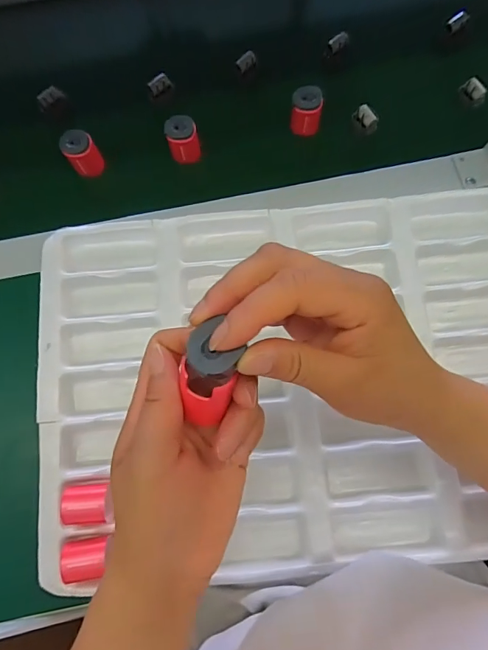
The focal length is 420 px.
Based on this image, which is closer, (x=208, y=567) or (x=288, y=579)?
(x=208, y=567)

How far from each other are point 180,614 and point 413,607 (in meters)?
0.124

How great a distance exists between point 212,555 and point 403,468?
0.226m

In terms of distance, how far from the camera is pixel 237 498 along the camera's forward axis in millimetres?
246

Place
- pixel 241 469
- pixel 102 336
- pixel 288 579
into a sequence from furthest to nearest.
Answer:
pixel 102 336
pixel 288 579
pixel 241 469

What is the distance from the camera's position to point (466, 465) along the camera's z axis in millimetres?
270

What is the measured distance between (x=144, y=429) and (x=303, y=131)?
14.18 inches

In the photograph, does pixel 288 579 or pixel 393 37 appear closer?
pixel 288 579

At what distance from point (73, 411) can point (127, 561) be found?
0.201m

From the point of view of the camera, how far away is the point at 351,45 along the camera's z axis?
46.8cm

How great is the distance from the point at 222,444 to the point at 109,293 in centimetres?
24.2

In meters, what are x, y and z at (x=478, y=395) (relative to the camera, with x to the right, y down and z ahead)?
(0.139, 0.042, 0.249)

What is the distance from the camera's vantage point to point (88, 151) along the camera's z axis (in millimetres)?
418

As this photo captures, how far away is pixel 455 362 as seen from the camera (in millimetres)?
388

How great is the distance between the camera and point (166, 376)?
0.214 meters

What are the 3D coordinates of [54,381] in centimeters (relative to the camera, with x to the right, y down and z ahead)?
(-16.7, 5.0, 37.1)

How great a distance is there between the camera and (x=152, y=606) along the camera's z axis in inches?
8.06

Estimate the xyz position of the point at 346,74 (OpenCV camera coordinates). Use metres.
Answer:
(0.118, -0.287, 0.483)

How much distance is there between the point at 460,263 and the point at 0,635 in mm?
521

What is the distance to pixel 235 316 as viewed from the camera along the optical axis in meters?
0.184

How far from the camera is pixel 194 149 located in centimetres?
43.3

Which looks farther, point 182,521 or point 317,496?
point 317,496

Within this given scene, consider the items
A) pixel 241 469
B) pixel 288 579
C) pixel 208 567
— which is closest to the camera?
pixel 208 567
